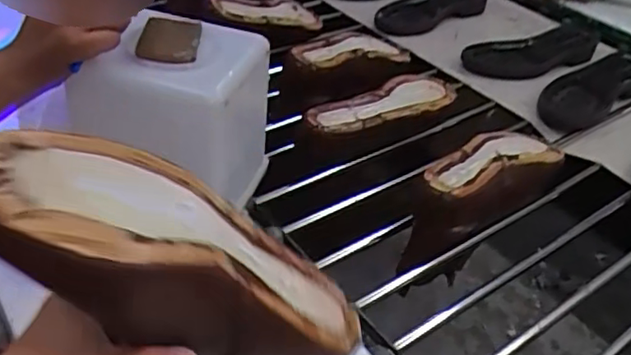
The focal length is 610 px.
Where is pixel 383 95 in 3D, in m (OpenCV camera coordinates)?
(0.091, -0.109, 0.816)

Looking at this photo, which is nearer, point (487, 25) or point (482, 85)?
point (482, 85)

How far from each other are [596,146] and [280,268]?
684 millimetres

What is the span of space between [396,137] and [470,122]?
0.534 feet

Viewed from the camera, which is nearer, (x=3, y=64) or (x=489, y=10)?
(x=3, y=64)

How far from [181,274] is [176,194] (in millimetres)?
45

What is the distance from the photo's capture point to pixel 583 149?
0.878 metres

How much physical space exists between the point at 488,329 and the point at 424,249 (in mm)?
199

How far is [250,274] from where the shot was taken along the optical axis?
0.331 metres

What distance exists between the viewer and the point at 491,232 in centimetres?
71.6

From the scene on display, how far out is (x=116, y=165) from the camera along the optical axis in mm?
303

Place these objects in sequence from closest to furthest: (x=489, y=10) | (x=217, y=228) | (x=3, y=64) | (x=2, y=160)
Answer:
(x=2, y=160)
(x=217, y=228)
(x=3, y=64)
(x=489, y=10)

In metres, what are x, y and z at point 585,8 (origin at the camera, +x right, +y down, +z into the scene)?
(0.550, -0.345, 1.255)

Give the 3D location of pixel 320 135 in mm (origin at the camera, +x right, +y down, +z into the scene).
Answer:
(6, -53, 760)

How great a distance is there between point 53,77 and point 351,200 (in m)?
0.372

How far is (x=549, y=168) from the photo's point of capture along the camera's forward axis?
2.482ft

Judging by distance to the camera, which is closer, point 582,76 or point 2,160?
point 2,160

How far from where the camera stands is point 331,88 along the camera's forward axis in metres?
0.890

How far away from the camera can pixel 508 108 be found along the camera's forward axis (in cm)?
93.2

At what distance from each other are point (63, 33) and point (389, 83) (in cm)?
49.0

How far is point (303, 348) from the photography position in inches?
13.79

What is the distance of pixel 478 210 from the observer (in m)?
0.683

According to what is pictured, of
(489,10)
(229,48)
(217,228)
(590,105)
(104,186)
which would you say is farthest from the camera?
(489,10)
